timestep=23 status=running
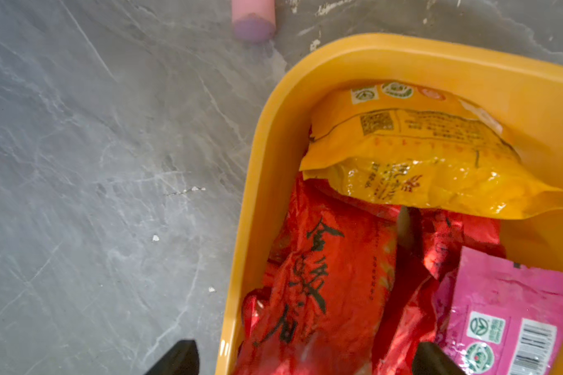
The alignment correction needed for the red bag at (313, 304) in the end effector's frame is 5 mm to the right and 9 mm up.
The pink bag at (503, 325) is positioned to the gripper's right.
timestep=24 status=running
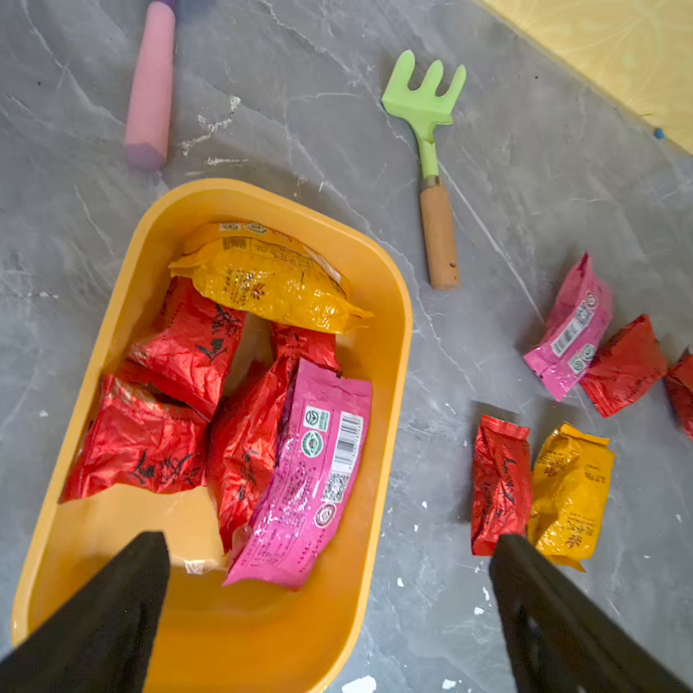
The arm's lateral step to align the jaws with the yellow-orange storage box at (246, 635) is 45 mm to the left.
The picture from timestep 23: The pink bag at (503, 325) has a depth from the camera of 131 mm.
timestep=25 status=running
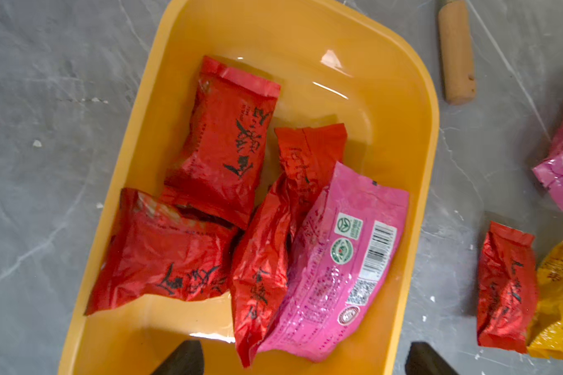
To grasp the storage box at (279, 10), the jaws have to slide left.
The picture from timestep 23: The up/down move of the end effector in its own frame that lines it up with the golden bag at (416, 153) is 54 mm up.
